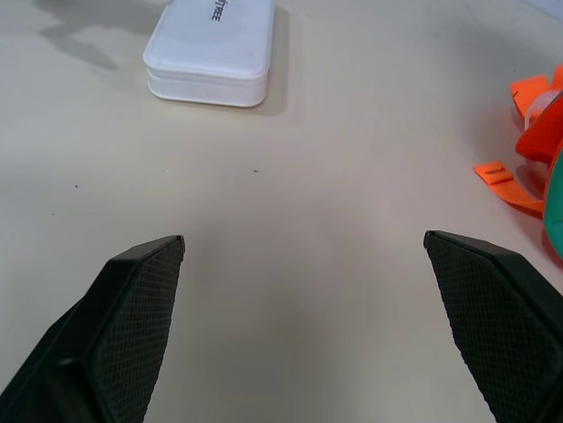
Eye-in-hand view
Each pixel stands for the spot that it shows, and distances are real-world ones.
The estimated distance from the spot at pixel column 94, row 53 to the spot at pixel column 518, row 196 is 29.6 centimetres.
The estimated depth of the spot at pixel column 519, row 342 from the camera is 6.4 centimetres.
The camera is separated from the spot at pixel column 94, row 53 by 23.7 centimetres.
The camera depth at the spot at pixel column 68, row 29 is 24.9 centimetres.
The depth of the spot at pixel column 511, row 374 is 6.7 centimetres.
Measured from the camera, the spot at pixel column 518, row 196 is 23.5 centimetres away.
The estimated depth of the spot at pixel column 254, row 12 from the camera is 25.6 centimetres.
